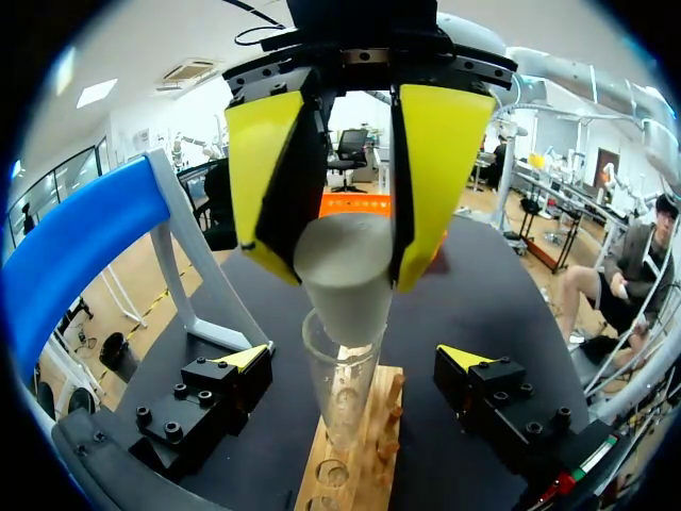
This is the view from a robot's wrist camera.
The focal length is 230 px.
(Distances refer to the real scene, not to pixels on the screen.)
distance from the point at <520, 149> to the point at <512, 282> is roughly 222.4 inches
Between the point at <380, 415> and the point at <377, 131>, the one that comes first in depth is the point at <380, 415>.
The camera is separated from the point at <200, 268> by 7.4 inches.
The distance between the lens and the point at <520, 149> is 144.3 inches.
